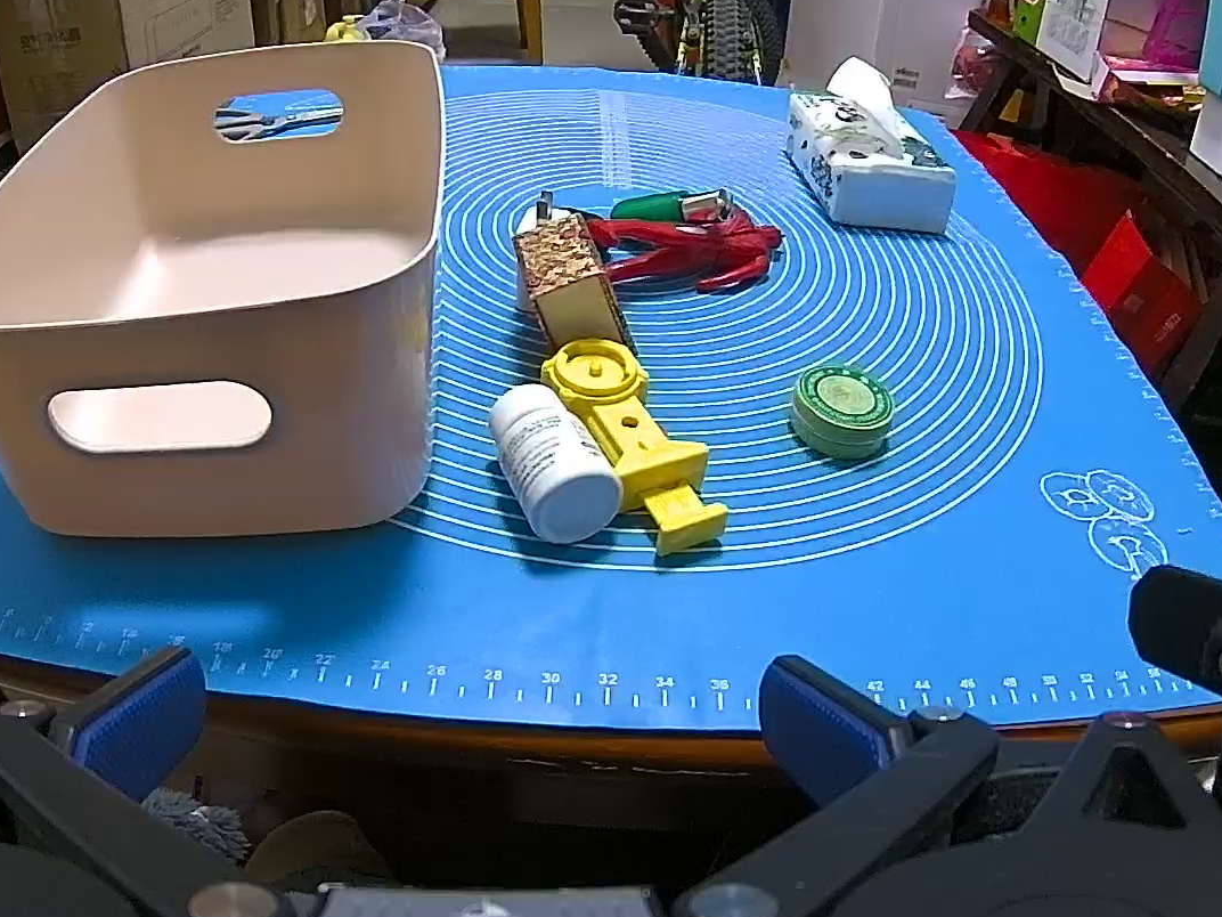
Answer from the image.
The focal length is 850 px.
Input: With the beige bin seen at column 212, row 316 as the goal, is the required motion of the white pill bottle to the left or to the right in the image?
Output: left
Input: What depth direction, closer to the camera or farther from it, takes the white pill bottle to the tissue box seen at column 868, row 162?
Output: farther
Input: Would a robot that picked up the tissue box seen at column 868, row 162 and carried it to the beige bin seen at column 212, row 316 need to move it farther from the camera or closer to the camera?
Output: closer
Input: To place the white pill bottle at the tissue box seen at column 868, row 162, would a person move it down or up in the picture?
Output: up
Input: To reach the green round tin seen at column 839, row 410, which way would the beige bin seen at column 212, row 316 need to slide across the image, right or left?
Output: right
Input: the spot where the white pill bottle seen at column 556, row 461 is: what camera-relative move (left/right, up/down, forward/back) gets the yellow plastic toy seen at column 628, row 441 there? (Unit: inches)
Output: left: 1.3 inches / down: 0.3 inches / back: 1.3 inches
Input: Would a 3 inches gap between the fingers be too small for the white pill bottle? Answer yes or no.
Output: no
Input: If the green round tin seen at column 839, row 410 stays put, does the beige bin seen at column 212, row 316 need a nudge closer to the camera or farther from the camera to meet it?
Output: farther
